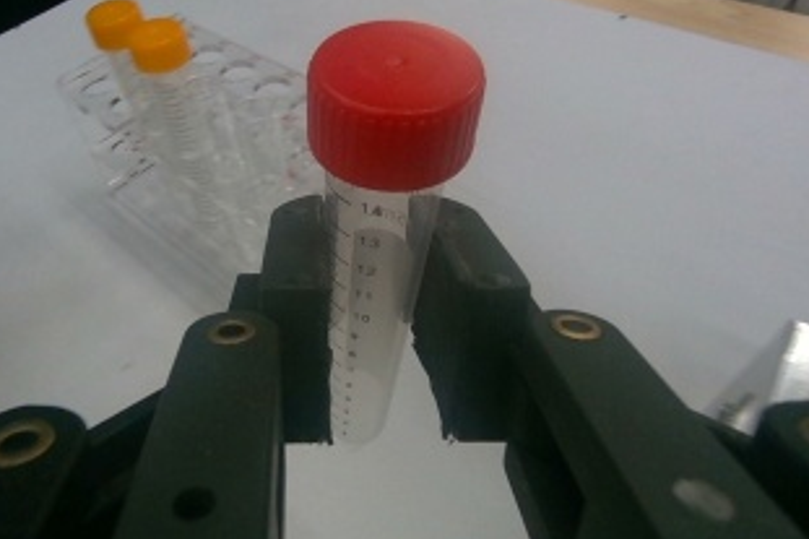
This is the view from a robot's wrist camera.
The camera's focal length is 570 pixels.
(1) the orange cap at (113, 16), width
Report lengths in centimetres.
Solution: Close to 2.0 cm.
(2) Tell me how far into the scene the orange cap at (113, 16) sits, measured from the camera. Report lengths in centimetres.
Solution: Estimated at 20.7 cm.
